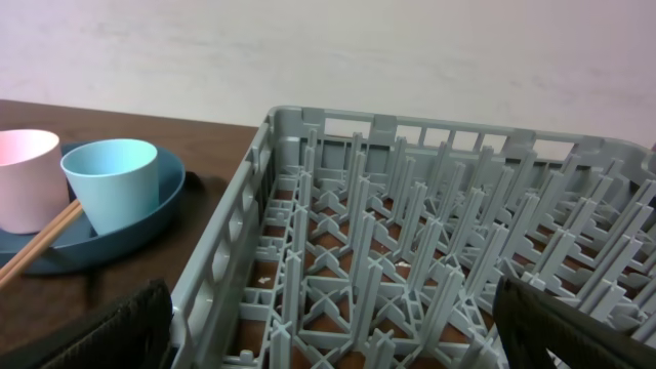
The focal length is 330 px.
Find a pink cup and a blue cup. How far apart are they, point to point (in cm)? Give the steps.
Pink cup: pixel (33, 178), depth ≈ 29.0 cm
Blue cup: pixel (128, 193), depth ≈ 28.9 cm
Offset across the image ≈ 8.6 cm
Depth offset = 29.0 − 28.9 = 0.1 cm
Total distance = √(offset across the image² + depth offset²) = √(8.6² + 0.1²) = 8.6 cm
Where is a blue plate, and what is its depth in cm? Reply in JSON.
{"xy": [80, 250], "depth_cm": 26.5}
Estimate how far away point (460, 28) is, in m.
0.505
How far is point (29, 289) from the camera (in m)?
0.276
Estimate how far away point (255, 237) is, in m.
0.319
